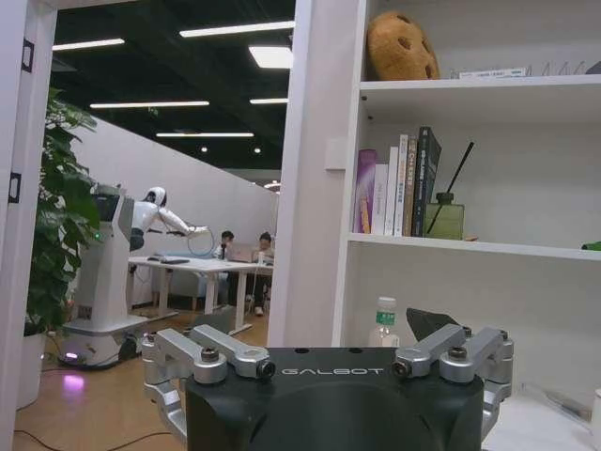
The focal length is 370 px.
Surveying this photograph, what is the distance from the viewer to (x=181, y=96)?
22.043 feet

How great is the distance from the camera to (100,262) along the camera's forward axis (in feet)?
8.647

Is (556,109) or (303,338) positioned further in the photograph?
(303,338)

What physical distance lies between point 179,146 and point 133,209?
441.5 cm

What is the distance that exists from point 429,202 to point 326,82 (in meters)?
0.496

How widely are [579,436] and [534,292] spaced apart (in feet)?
1.148

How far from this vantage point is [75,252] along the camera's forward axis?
7.600 ft

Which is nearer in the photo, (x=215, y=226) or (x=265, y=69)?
(x=215, y=226)

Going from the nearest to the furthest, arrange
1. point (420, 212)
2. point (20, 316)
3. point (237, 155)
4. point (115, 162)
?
1. point (420, 212)
2. point (20, 316)
3. point (115, 162)
4. point (237, 155)

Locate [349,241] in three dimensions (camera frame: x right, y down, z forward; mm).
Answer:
(112, 26, 848)

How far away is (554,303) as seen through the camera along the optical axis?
923 millimetres

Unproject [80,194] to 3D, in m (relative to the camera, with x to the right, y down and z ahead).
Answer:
(-1.248, -0.196, 2.087)

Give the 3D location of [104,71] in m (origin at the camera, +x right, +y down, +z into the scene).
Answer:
(-3.391, -2.728, 6.372)

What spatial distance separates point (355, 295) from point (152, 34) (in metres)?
4.953

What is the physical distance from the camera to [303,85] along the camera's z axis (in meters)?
1.131

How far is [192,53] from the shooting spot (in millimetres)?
5242

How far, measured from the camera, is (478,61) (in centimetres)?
99.2

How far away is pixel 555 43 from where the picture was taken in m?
0.943

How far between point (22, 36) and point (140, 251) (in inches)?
124.60

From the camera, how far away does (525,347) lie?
936mm

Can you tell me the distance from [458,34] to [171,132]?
6912 mm

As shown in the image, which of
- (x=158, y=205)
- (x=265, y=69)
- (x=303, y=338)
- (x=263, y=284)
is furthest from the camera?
(x=265, y=69)

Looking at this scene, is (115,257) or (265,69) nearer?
(115,257)
